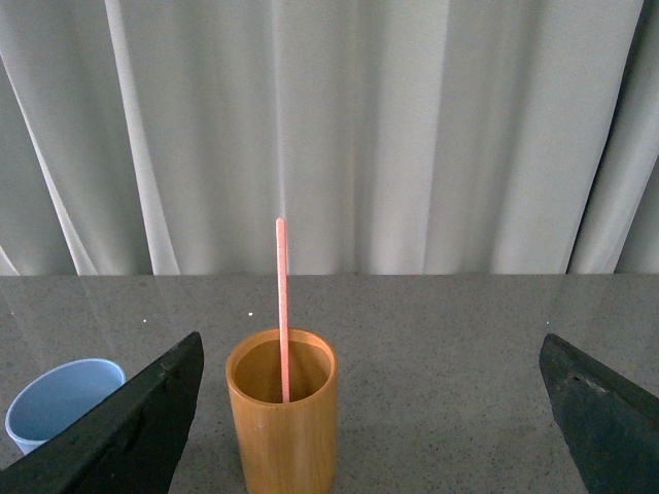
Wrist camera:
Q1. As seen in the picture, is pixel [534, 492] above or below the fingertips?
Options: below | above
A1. below

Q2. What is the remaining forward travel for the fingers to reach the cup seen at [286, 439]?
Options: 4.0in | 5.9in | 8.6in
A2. 4.0in

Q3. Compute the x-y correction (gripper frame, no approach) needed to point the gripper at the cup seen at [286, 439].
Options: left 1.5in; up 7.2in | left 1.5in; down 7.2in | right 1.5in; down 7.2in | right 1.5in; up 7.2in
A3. left 1.5in; down 7.2in

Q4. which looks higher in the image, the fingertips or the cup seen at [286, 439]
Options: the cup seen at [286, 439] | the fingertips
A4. the fingertips

